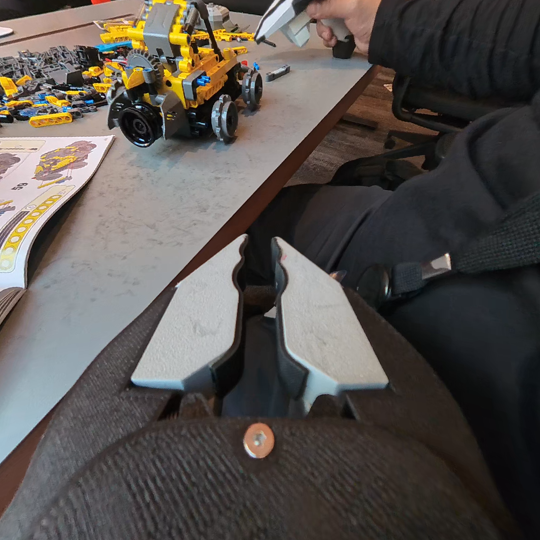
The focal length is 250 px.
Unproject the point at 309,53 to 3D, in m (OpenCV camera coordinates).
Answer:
(0.067, -0.378, 0.433)

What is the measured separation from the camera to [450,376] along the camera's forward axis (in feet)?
0.407

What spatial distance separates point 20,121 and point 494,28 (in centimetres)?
54.8

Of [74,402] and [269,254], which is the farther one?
[269,254]

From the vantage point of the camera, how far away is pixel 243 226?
0.212 m

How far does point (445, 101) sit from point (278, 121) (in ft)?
3.297

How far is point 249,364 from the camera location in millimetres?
234

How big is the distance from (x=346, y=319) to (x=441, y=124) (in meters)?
1.245

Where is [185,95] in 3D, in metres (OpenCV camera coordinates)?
(-0.073, -0.151, 0.212)

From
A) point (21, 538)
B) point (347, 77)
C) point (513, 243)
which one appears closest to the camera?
point (21, 538)

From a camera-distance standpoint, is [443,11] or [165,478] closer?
[165,478]

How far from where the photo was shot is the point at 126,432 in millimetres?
54

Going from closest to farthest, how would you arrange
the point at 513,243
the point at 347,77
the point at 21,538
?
the point at 21,538, the point at 513,243, the point at 347,77

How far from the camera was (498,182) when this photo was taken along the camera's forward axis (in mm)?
153

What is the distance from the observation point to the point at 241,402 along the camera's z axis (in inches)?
8.82

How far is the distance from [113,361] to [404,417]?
0.240 ft

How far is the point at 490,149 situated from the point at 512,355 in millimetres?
135

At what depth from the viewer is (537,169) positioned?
0.458ft

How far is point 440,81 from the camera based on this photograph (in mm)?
361

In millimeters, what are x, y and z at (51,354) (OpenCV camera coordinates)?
(-113, 43, 128)

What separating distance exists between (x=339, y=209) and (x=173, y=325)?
0.308 m

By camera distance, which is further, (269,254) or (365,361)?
(269,254)

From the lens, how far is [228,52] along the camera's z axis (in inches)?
10.04
